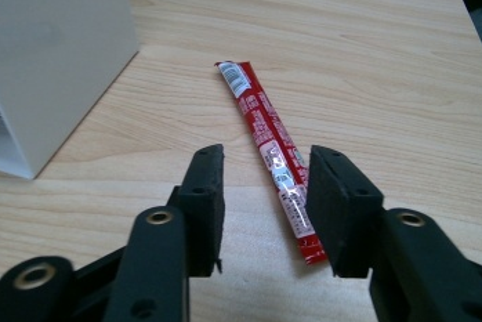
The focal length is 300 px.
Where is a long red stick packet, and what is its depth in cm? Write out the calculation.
Pixel: (260, 112)
Edges: (266, 163), (296, 149)
Span in the image = √((296 - 266)² + (163 - 149)²) = 33 px
True span ≈ 1.9 cm
Distance = focal length × true span / span in the image = 300 × 1.9 / 33 = 17.3 cm
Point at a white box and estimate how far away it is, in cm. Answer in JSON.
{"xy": [37, 57], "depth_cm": 14.2}
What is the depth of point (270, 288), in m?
0.131
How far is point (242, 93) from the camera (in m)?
0.191
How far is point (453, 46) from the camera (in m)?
0.255
